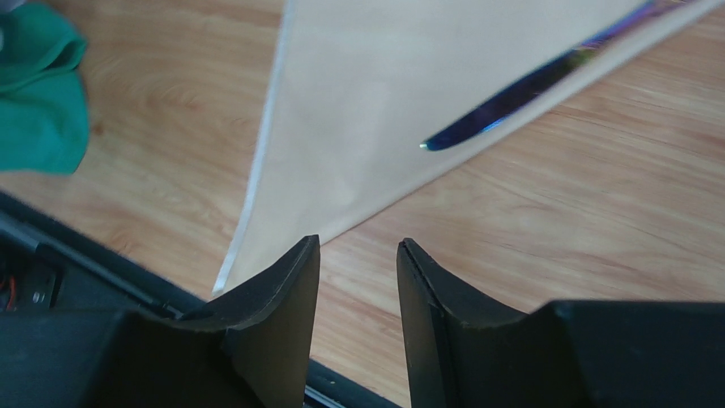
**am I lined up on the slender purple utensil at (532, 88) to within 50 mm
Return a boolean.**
false

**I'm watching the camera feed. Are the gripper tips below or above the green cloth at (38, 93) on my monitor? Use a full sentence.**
The gripper tips appear below the green cloth at (38, 93) in the picture.

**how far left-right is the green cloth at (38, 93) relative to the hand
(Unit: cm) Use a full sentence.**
Lining my fingers up with the green cloth at (38, 93) takes a sideways move of 34.2 cm left.

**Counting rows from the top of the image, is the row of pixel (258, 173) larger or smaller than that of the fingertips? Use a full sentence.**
The row number is smaller for pixel (258, 173).

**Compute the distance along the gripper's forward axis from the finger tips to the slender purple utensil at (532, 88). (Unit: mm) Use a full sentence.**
The approach-axis offset between the TCP and the slender purple utensil at (532, 88) is 141 mm.

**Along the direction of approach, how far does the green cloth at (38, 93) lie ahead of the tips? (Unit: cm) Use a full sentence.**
The remaining forward travel before the fingers are even with the green cloth at (38, 93) is 25.4 cm.

